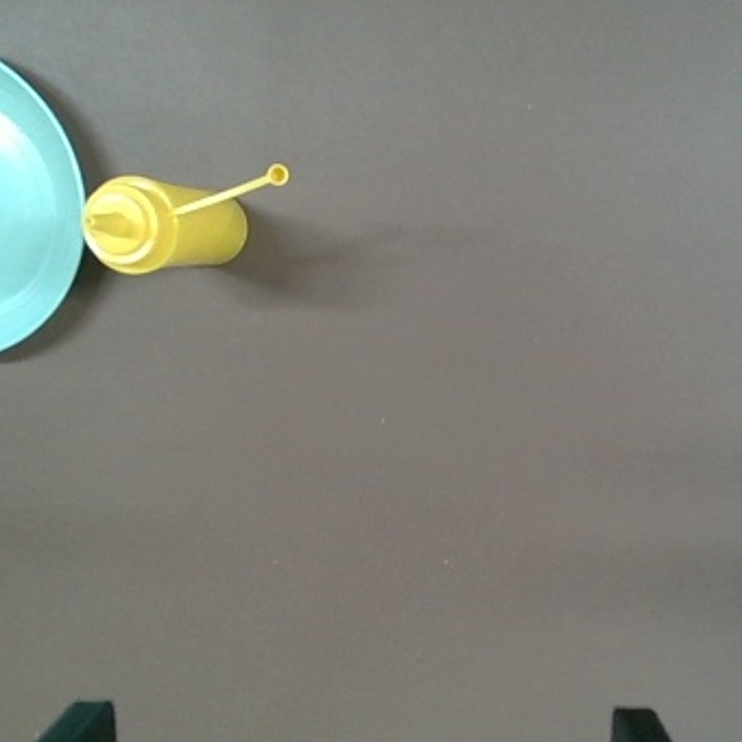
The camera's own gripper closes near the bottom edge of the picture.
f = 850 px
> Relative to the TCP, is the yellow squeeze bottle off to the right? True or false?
false
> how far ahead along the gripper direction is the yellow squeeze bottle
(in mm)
261 mm
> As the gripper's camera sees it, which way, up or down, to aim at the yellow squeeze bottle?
up
